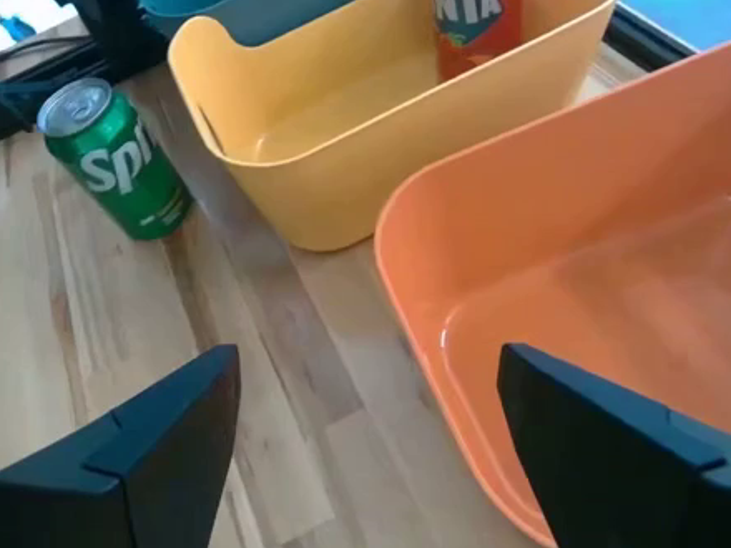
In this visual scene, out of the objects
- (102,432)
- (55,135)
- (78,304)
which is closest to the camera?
(102,432)

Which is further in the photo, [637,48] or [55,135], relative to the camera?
[637,48]

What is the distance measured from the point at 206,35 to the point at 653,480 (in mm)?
407

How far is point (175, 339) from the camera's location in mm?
385

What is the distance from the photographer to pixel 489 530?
0.953ft

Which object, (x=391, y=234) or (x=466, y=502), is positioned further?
(x=466, y=502)

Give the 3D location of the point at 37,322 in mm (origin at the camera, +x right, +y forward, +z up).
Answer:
(-264, 413, -39)

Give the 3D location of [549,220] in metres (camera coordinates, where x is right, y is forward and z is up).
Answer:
(0.110, 0.333, 0.033)

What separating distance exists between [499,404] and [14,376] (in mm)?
352

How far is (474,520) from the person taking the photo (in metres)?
0.294

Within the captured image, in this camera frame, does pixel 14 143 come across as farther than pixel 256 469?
Yes

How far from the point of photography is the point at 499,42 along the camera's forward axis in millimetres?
397

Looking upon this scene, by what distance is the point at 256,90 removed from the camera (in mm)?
436

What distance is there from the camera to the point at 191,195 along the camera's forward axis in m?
0.457

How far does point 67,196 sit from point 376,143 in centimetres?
33.7

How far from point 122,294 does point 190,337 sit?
7.8 cm

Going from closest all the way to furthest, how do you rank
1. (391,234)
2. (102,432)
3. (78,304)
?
(102,432), (391,234), (78,304)

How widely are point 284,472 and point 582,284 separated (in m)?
0.221

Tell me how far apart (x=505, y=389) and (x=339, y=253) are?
0.986ft

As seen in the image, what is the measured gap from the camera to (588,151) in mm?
300

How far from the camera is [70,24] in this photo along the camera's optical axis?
63.2 cm

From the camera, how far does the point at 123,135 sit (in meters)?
0.354

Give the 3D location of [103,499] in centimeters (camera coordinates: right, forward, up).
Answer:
(-2.6, 5.2, -2.3)
